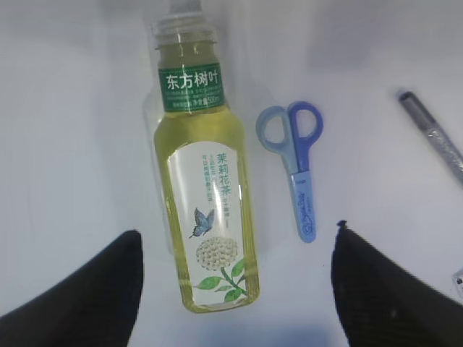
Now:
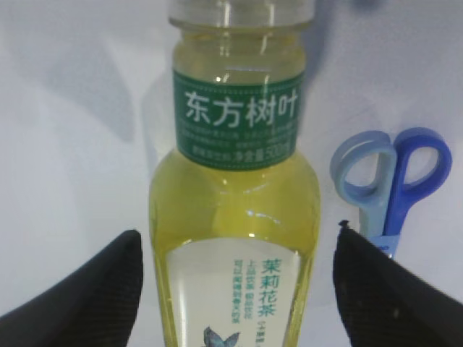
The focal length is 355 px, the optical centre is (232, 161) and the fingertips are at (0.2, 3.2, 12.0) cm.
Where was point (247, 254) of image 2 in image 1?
[208, 151]
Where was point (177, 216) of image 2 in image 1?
[169, 139]
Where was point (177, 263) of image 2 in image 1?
[174, 161]
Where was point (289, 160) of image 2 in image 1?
[221, 107]
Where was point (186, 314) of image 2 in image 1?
[184, 197]
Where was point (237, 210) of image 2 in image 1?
[198, 128]
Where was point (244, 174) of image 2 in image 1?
[199, 112]
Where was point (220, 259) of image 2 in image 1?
[194, 157]
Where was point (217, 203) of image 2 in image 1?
[188, 127]
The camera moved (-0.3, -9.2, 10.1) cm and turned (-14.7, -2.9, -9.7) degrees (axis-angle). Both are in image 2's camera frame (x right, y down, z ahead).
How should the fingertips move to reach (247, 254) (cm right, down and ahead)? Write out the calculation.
In image 1: (208, 151)
Lens distortion: small
Without the rotation = (208, 151) rotated by (14.7, 2.9, 9.7) degrees = (235, 55)
Parallax in y = 55 - 254 = -199 px
Pixels from centre = 55 - 161 = -106 px
Depth = (focal length × move down - pixels from centre × move ahead) / parallax = (355 × (-9.2) - (-106) × 10.1) / (-199) = (-3266 - (-1070.6)) / (-199) = -2195.4 / (-199) = 11.0 cm
Right of the camera = (x - centre x) × depth / focal length = (247 - 232) × 11.0 / 355 = 0.5 cm
Down from the camera = (y - centre y) × depth / focal length = (254 - 161) × 11.0 / 355 = 2.9 cm
From the fingertips = (right, down, depth) - fingertips = (0.5, 2.9, 11.0) - (0.2, 3.2, 12.0) = (0.3, -0.3, -1.0) cm
Would the fingertips close on that exact spot? yes
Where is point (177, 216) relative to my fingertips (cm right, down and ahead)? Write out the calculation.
In image 1: (169, 139)
Lens distortion: small
Without the rotation = (169, 139) rotated by (14.7, 2.9, 9.7) degrees = (197, 35)
Parallax in y = 35 - 216 = -181 px
Pixels from centre = 35 - 161 = -126 px
Depth = (focal length × move down - pixels from centre × move ahead) / parallax = (355 × (-9.2) - (-126) × 10.1) / (-181) = (-3266 - (-1272.6)) / (-181) = -1993.4 / (-181) = 11.0 cm
Right of the camera = (x - centre x) × depth / focal length = (177 - 232) × 11.0 / 355 = -1.7 cm
Down from the camera = (y - centre y) × depth / focal length = (216 - 161) × 11.0 / 355 = 1.7 cm
From the fingertips = (right, down, depth) - fingertips = (-1.7, 1.7, 11.0) - (0.2, 3.2, 12.0) = (-1.9, -1.5, -1.0) cm
Would the fingertips close on that exact spot? maybe
